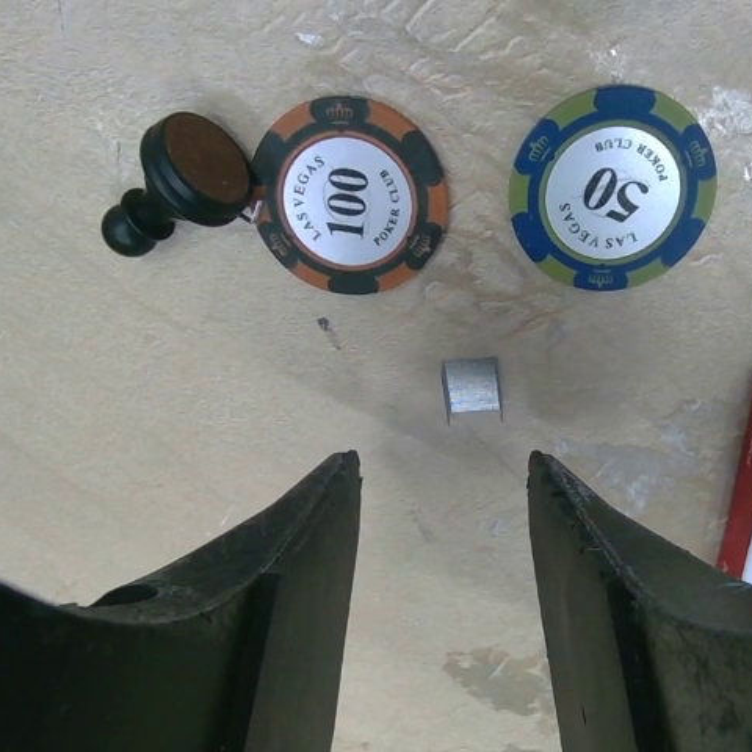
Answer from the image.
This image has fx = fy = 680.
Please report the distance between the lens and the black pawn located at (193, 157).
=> 12.1cm
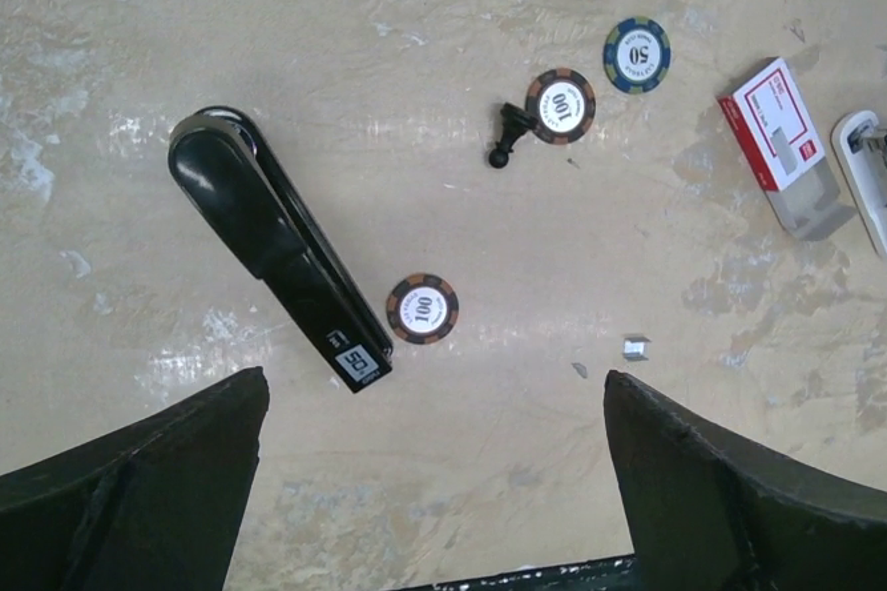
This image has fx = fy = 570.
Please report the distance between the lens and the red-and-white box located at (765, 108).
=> 32.3cm
